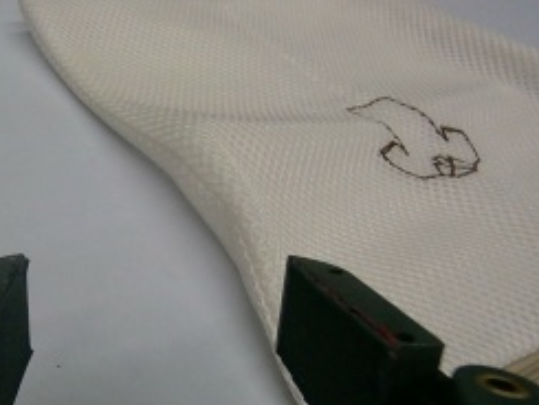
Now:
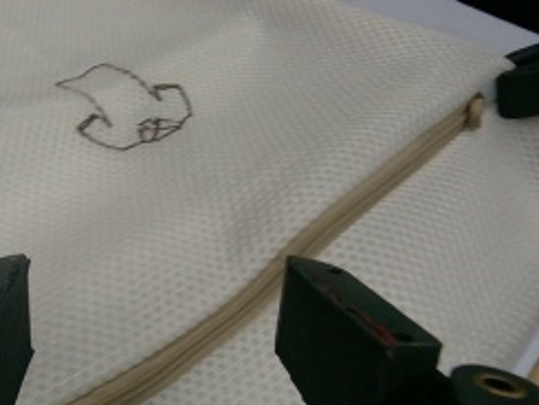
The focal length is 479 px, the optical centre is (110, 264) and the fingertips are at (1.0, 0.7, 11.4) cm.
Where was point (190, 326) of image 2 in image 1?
[538, 347]
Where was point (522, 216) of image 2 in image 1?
out of view
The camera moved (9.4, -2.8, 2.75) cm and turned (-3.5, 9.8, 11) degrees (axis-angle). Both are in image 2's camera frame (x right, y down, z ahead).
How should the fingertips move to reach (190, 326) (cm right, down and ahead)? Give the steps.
In image 1: (538, 347)
Lens distortion: small
Corrected for the turn = (538, 347) rotated by (3.5, -9.8, -11) degrees = (412, 244)
Parallax in x = 412 - 190 = 222 px
Pixels from centre = 412 - 110 = 302 px
Depth = (focal length * move right - pixels from centre * move ahead) / parallax = (479 * 9.4 - 302 * 2.75) / 222 = (4502.6 - 830.5) / 222 = 3672.1 / 222 = 16.5 cm
Right of the camera = (x - centre x) * depth / focal length = (190 - 110) * 16.5 / 479 = 2.8 cm
Down from the camera = (y - centre y) * depth / focal length = (326 - 264) * 16.5 / 479 = 2.1 cm
From the fingertips = (right, down, depth) - fingertips = (2.8, 2.1, 16.5) - (1.0, 0.7, 11.4) = (1.8, 1.4, 5.1) cm
Is that point where the fingertips would close? no
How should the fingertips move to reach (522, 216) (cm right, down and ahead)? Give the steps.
In image 1: out of view, so can't triangulate
Depth by eye: about 21.6 cm
Right of the camera: about 18.8 cm
Down from the camera: about -2.2 cm
From the fingertips = (right, down, depth) - fingertips = (18.8, -2.2, 21.6) - (1.0, 0.7, 11.4) = (17.8, -2.9, 10.2) cm
Is that point where the fingertips would close? no
